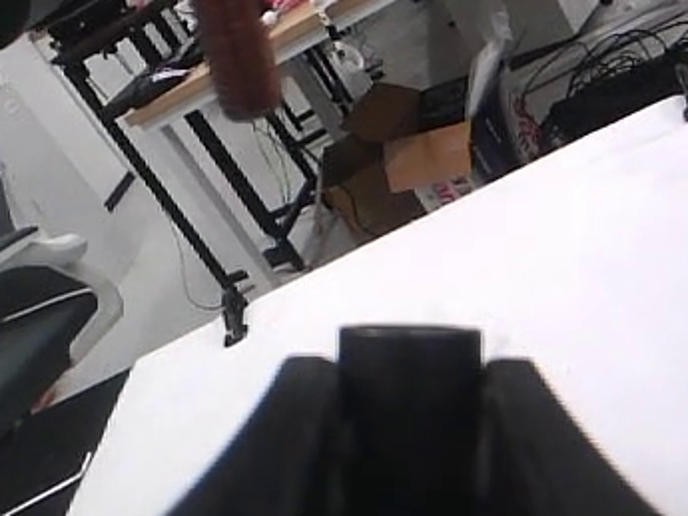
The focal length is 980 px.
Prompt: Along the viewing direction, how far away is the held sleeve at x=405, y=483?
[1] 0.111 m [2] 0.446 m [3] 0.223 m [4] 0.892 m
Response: 1

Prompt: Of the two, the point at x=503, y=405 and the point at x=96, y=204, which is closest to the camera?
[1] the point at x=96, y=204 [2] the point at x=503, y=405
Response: 2

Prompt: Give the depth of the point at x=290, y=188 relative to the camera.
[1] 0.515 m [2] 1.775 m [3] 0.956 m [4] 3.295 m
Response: 4

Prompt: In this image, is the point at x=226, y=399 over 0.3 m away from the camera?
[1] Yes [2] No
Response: 1

